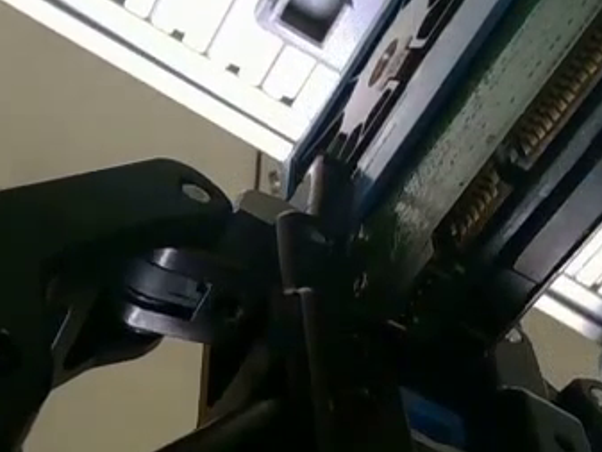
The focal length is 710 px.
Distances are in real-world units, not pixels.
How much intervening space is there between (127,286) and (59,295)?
1.4 centimetres

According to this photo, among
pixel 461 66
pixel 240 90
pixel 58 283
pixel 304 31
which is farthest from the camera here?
pixel 240 90

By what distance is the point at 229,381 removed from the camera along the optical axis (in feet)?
0.336

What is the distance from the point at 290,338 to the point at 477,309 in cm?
3.3

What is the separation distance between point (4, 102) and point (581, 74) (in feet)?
1.519

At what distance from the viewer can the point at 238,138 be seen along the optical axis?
1.615ft

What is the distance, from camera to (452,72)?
0.389 feet

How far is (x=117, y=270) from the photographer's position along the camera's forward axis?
0.095 meters

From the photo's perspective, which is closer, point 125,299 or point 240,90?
point 125,299

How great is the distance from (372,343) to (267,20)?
14.95 inches

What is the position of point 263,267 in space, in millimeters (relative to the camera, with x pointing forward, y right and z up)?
(108, -6, -6)

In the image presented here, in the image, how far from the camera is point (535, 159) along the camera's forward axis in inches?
3.87

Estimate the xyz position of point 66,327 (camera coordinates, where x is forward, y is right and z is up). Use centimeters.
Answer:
(9.0, -2.9, -1.3)

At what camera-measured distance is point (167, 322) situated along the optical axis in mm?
102

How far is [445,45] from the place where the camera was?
0.413ft

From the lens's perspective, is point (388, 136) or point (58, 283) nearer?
point (58, 283)

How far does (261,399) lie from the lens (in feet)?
0.295

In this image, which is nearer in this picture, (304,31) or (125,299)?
(125,299)

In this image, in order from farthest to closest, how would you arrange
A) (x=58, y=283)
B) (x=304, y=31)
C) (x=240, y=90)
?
(x=240, y=90) > (x=304, y=31) > (x=58, y=283)

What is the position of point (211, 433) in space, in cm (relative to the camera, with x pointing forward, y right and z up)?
(7.7, -1.0, -2.3)

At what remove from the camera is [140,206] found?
0.099 m

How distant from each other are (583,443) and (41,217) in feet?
0.248
